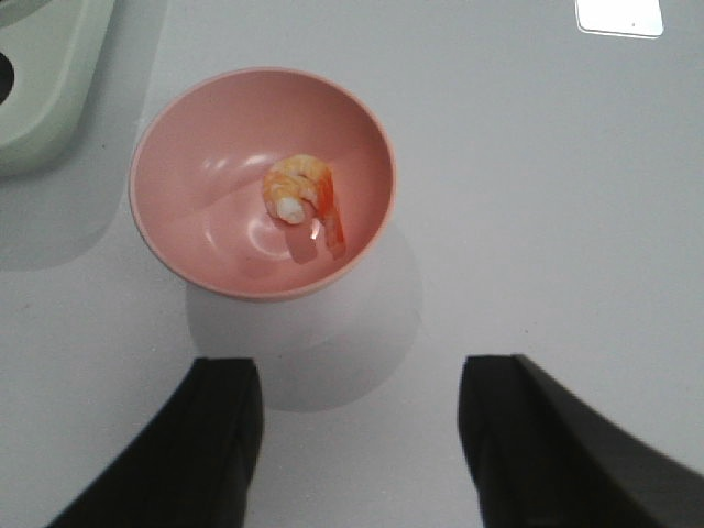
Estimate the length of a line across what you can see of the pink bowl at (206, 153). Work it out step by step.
Physical span ≈ 13.2 cm
Opposite edges: (130, 184), (394, 184)
Apparent span = 394 - 130 = 264 px
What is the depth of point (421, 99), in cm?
37.2
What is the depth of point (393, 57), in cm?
38.5
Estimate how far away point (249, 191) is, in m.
0.324
